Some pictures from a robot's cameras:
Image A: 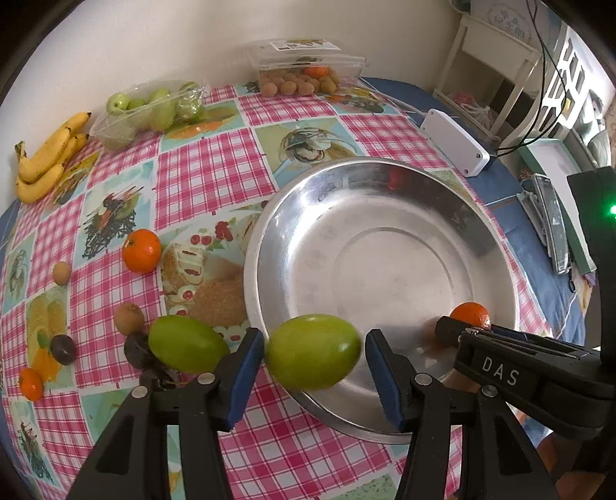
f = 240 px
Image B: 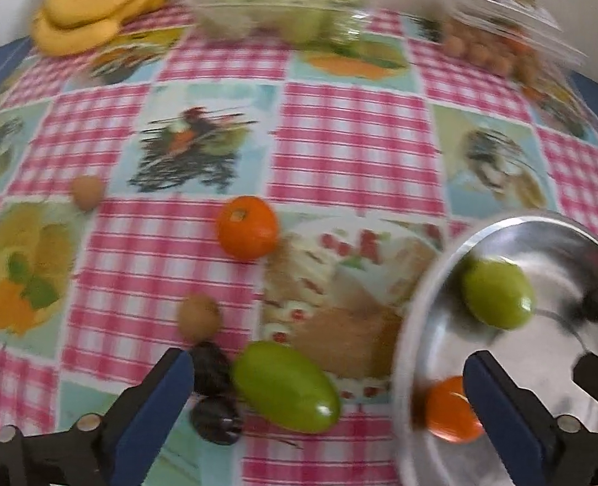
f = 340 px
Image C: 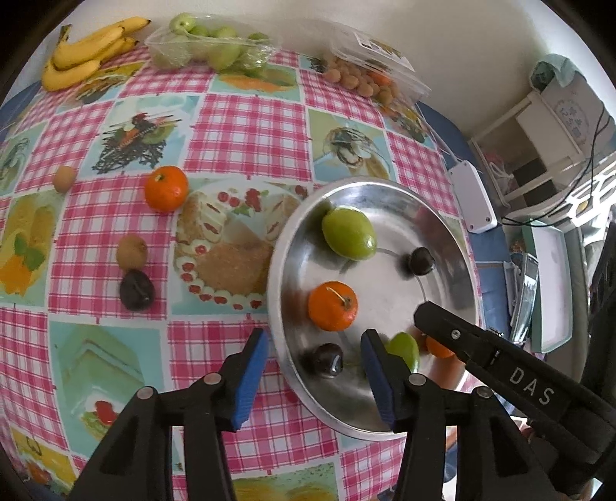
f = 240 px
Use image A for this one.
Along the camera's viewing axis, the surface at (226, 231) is 194 millimetres out.
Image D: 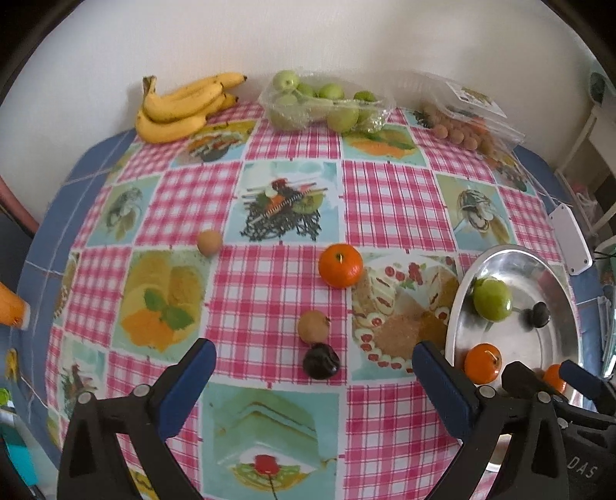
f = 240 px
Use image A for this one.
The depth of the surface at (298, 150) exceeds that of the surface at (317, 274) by 61 millimetres.
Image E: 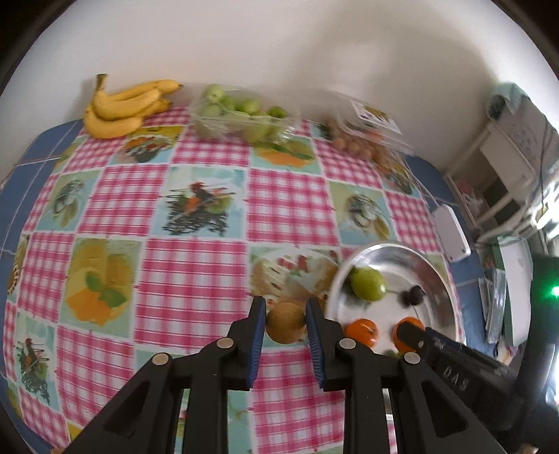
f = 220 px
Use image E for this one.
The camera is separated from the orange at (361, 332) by 207 millimetres.
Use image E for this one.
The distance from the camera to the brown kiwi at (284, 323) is 115 millimetres.
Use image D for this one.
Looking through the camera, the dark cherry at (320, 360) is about 164 millimetres away.
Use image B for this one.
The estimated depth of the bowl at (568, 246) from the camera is 193 millimetres.
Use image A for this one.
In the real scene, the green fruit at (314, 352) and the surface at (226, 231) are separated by 142 millimetres, point to point.
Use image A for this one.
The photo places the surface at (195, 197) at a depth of 208 millimetres.
